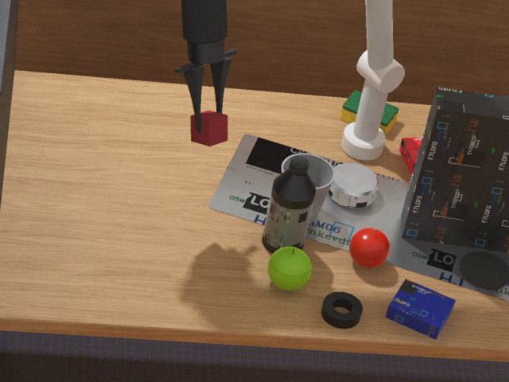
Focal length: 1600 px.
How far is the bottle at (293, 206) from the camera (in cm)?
255.2
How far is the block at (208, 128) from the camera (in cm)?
257.8
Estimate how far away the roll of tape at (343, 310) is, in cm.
248.0
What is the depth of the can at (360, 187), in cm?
269.1
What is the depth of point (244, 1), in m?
3.004
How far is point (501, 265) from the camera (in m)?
2.649
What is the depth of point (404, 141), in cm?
282.0
